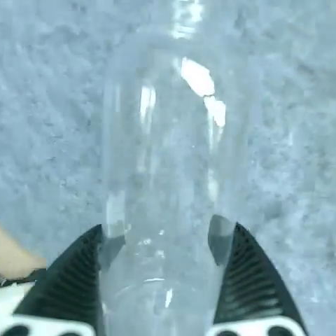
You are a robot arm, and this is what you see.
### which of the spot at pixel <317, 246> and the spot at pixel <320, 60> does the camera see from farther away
the spot at pixel <317, 246>

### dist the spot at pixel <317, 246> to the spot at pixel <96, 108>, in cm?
~13.1 cm

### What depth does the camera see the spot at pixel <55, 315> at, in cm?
~7.9 cm

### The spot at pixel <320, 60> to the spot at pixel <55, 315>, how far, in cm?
~13.4 cm

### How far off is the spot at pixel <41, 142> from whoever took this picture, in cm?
~15.6 cm

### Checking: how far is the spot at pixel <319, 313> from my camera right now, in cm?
~17.4 cm

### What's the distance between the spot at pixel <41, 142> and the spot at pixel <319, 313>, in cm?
~17.4 cm

